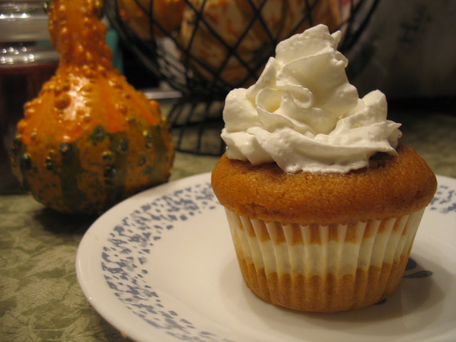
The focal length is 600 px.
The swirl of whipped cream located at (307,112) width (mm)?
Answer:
58 mm.
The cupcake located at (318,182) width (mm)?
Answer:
67 mm.
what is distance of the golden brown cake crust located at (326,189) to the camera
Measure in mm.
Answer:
178 mm.
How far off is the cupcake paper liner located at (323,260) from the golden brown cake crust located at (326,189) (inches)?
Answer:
1.0 in.
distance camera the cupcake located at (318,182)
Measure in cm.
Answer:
18.1 cm.
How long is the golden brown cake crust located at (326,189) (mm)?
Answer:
67 mm.
